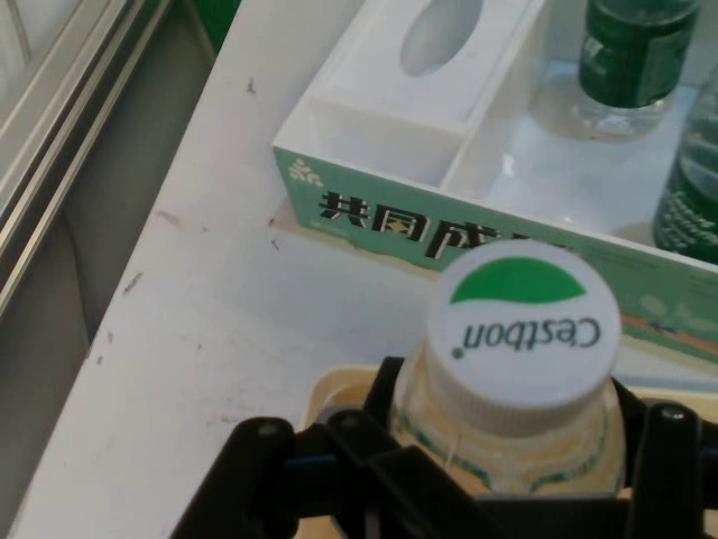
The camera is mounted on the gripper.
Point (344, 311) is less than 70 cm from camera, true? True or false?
True.
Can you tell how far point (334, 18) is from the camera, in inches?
22.2 in.
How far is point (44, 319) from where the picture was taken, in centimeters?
63.3 cm.
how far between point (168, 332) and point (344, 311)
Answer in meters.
0.113 m.
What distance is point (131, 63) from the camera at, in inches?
25.1 in.
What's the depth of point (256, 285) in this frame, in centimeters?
43.8 cm.
